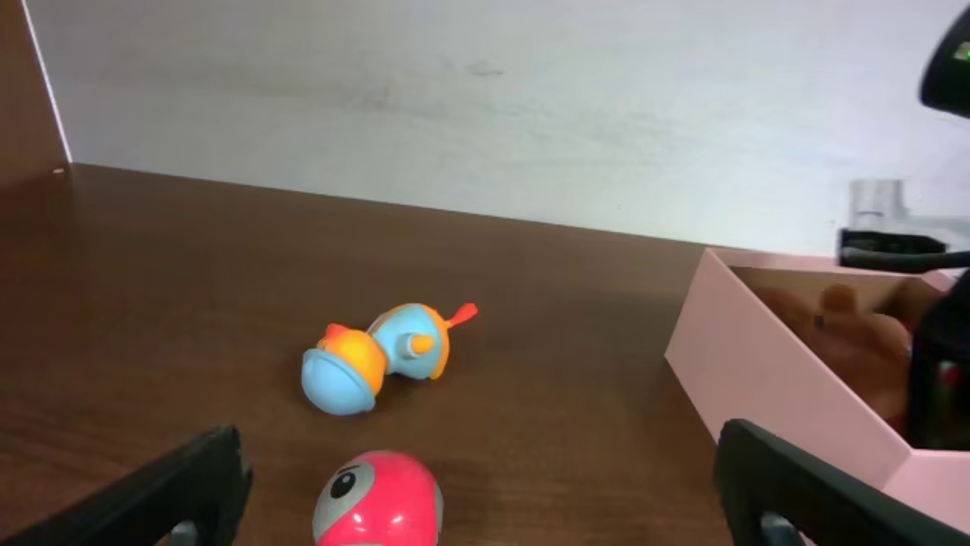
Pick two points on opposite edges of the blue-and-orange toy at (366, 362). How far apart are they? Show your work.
Actual size ≈ 9.9 cm
Edges: (302, 379), (449, 341)
Apparent size = sqrt((449 - 302)^2 + (379 - 341)^2) = 152 px
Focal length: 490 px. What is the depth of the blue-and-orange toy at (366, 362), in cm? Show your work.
Depth = focal length * actual size / apparent size = 490 * 9.9 / 152 = 31.9 cm
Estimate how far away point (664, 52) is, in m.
0.528
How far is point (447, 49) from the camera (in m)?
0.542
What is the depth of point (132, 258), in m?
0.456
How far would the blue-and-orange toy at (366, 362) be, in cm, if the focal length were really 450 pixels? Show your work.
Depth = focal length * actual size / apparent size = 450 * 9.9 / 152 = 29.3 cm
